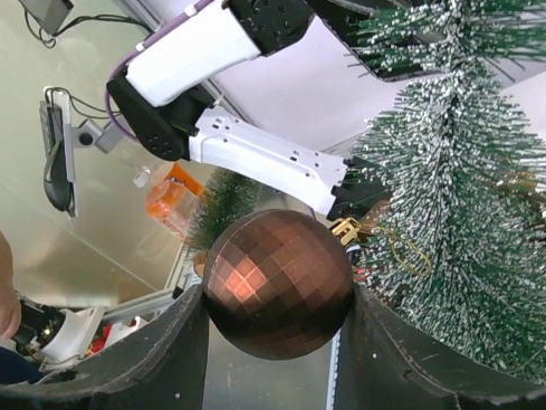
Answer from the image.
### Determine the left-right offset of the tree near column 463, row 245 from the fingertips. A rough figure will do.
right 8 cm

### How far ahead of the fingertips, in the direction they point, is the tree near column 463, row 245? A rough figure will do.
4 cm

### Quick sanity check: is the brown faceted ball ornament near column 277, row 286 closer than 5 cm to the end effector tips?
yep

